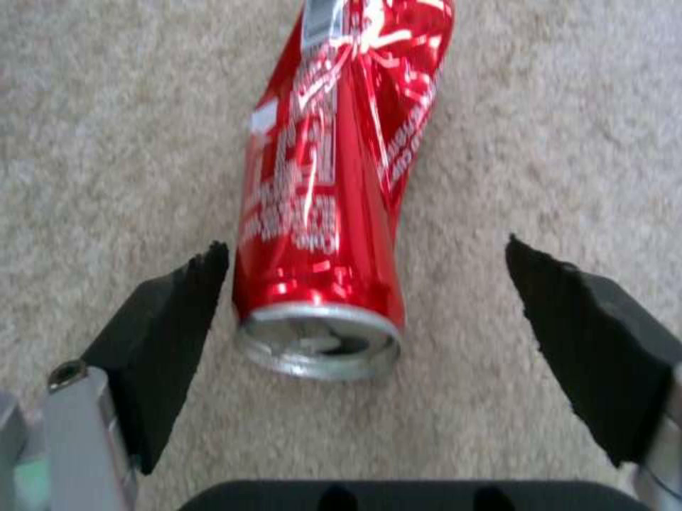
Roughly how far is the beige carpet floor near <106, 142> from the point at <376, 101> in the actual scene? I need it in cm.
~14.3 cm
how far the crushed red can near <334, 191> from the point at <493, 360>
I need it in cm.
~8.1 cm
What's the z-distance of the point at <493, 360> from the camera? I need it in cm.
~13.3 cm
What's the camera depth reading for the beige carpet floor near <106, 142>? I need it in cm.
~17.6 cm
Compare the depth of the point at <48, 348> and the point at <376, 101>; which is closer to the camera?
the point at <376, 101>
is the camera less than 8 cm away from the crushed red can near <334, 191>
no
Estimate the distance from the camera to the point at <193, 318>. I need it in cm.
~10.0 cm
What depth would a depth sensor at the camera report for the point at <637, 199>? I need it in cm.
~14.9 cm
